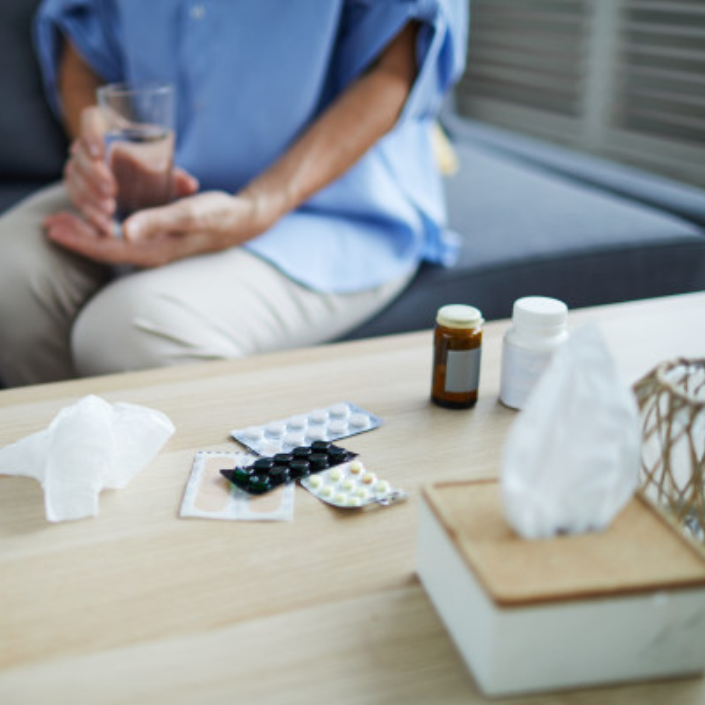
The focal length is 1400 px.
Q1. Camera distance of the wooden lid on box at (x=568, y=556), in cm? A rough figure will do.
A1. 89 centimeters

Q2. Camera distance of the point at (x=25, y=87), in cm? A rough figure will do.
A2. 205 centimeters

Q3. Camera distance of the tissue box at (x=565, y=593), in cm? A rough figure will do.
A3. 87 centimeters

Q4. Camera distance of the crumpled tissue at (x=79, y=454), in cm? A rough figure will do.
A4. 107 centimeters

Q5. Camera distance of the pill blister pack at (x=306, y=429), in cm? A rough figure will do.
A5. 116 centimeters

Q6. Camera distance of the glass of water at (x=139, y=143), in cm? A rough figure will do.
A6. 141 centimeters

